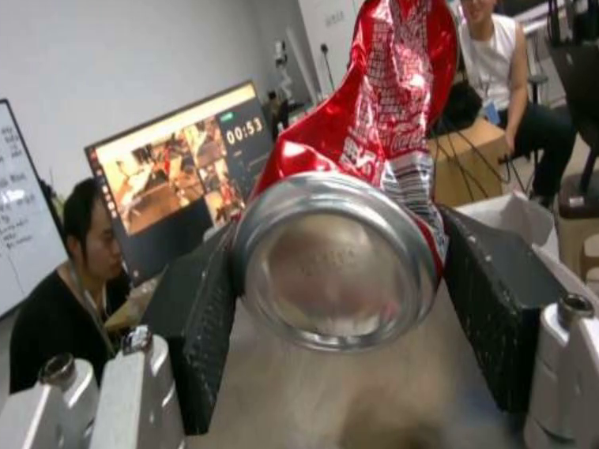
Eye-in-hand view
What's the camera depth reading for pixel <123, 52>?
3.27 meters or so.
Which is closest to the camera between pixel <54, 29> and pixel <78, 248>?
Going with pixel <78, 248>.
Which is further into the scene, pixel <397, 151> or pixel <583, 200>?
Pixel <583, 200>, by depth.
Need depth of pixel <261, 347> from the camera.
Approximately 0.37 meters.
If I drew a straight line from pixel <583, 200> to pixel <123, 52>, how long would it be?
3.35 meters
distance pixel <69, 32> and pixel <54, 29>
Estimated: 0.12 meters.
